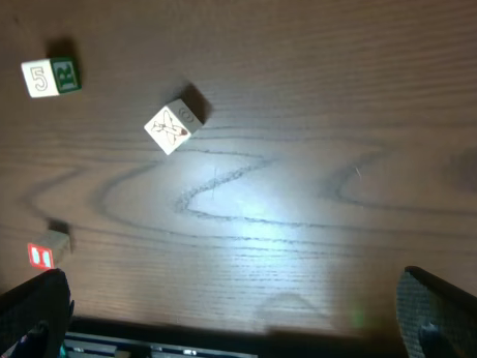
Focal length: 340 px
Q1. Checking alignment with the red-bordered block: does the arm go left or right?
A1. Left.

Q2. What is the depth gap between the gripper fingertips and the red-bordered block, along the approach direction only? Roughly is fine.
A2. 216 millimetres.

